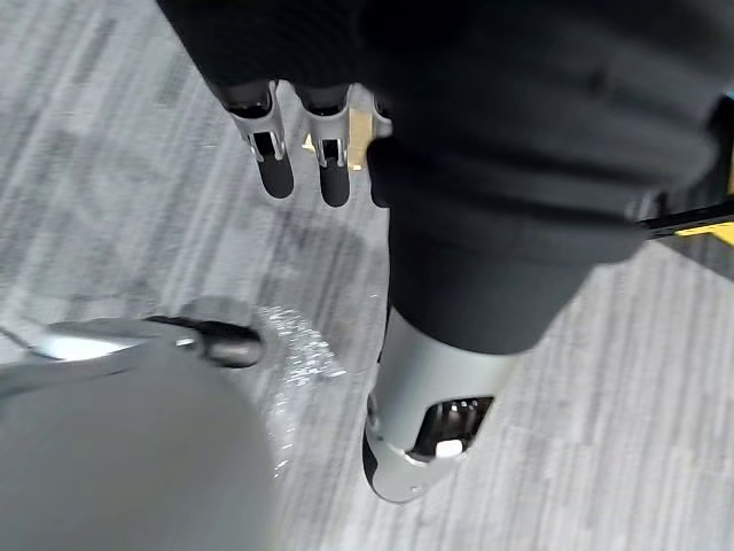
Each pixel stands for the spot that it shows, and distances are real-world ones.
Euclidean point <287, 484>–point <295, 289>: 0.335 meters
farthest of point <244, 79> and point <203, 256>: point <203, 256>
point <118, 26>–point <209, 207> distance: 0.352 meters
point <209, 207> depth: 0.602 meters
